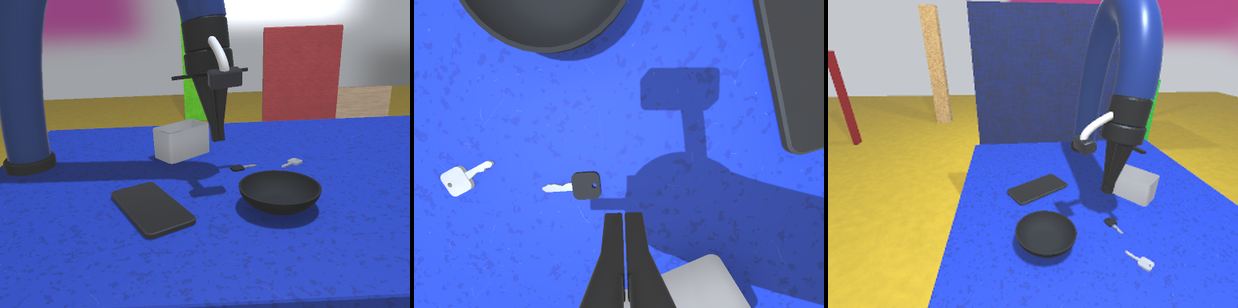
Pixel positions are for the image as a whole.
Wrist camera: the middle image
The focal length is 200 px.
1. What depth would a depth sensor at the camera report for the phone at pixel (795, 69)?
5.2 inches
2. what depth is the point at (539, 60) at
5.8 inches
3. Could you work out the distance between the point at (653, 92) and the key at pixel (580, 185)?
3.6 inches
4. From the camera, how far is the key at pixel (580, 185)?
6.4 inches
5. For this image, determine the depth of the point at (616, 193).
6.5 inches
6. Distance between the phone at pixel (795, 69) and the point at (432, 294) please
14.2 inches
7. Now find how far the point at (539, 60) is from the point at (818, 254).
10.6 inches
